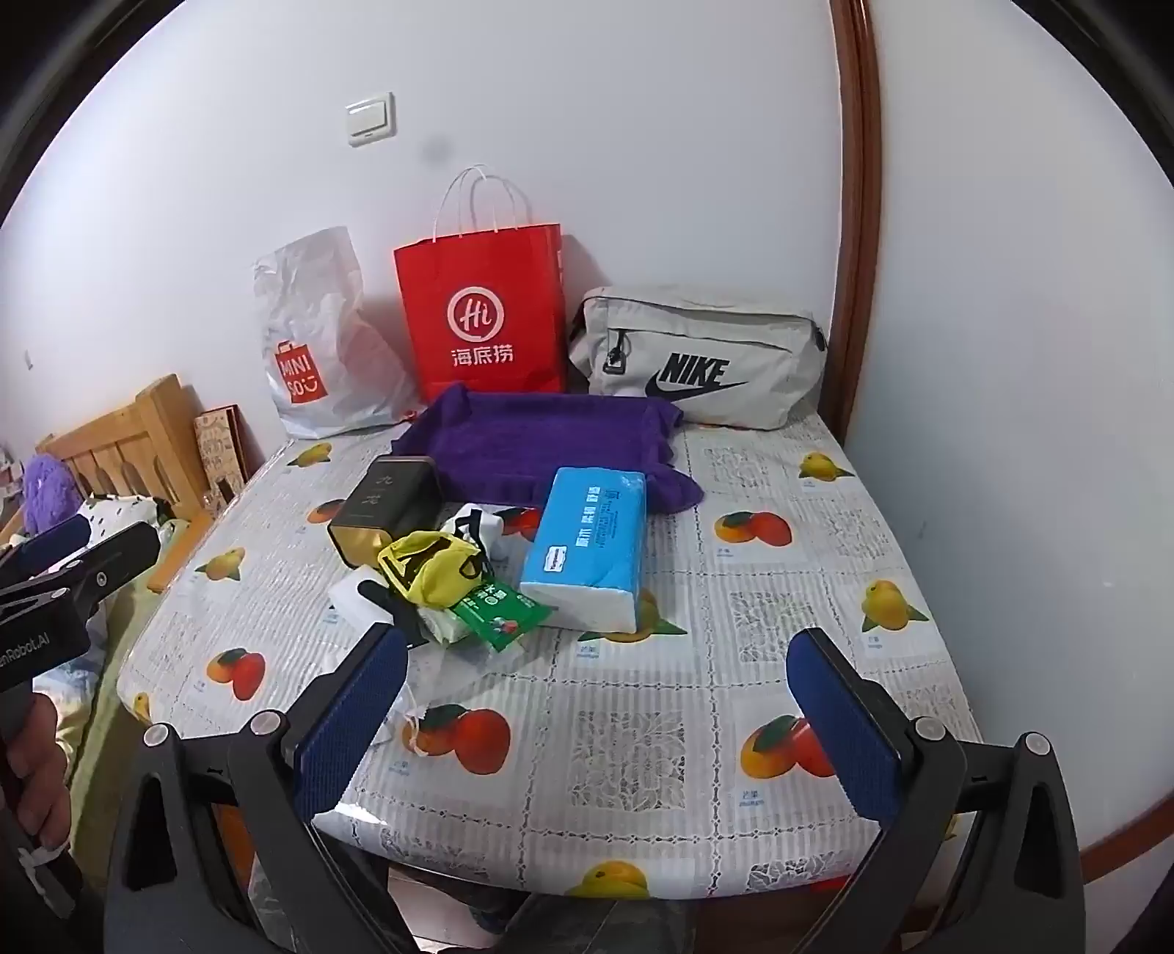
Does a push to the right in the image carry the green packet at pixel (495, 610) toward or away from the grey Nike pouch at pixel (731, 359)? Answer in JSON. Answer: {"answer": "toward"}
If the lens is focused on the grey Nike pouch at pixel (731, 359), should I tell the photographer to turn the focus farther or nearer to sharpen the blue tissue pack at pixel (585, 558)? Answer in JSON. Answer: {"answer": "nearer"}
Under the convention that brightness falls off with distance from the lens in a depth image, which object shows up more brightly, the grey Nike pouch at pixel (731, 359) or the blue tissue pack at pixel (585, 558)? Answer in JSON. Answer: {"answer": "the blue tissue pack"}
